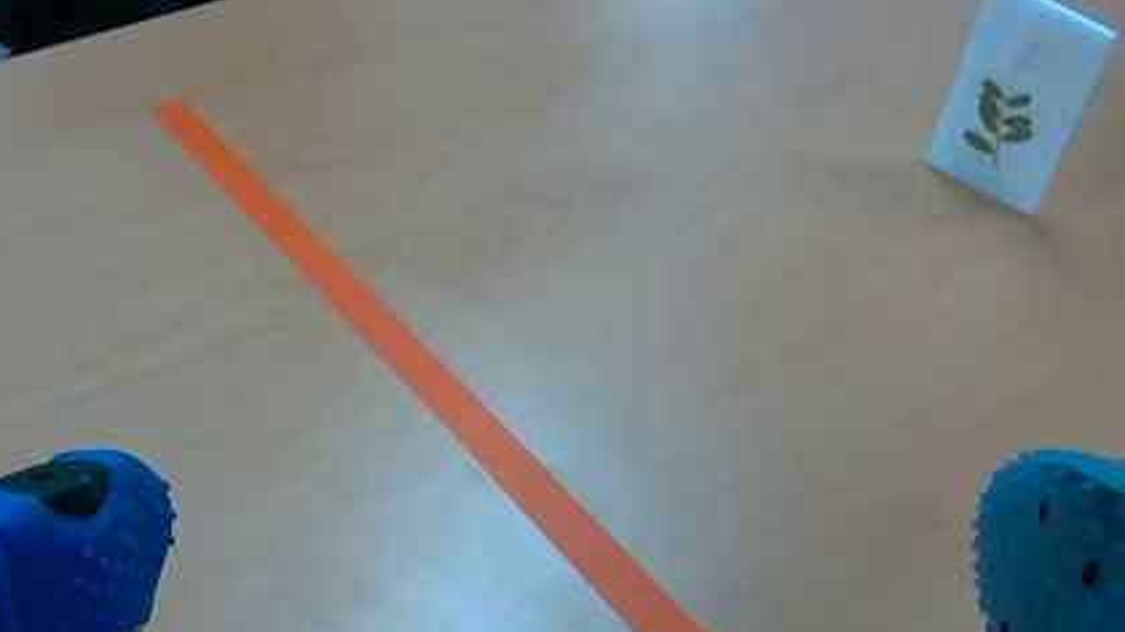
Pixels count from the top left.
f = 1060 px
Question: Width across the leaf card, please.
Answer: 0.062m.

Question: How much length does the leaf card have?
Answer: 0.093m.

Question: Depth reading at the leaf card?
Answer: 0.487m.

